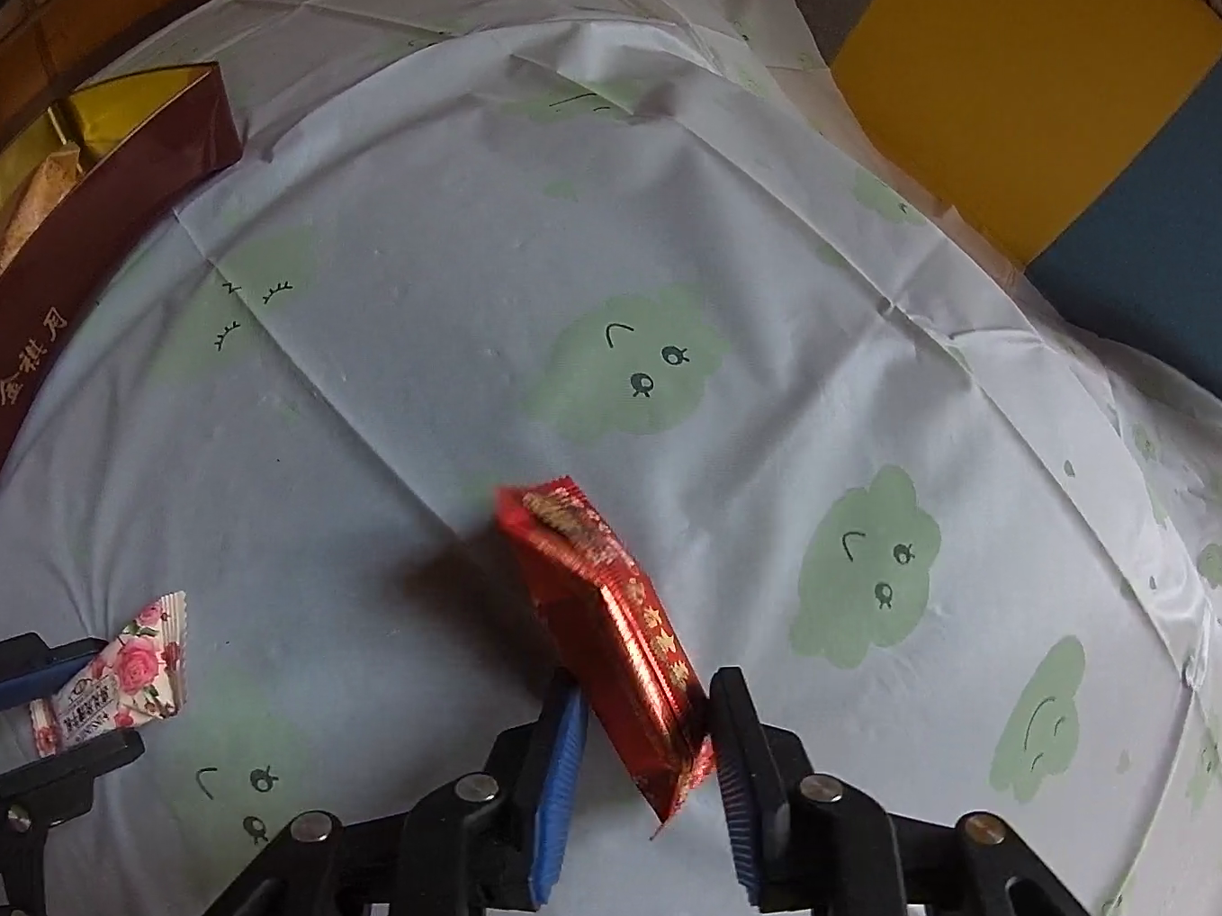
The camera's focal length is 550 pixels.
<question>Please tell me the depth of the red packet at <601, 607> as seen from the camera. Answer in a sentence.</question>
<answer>From where the picture was taken, the red packet at <601, 607> is about 10.3 cm away.</answer>
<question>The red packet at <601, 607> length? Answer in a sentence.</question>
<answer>The length of the red packet at <601, 607> is about 7.1 cm.</answer>
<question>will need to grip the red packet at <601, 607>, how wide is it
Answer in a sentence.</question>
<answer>In reality, the red packet at <601, 607> is 2.3 cm wide.</answer>
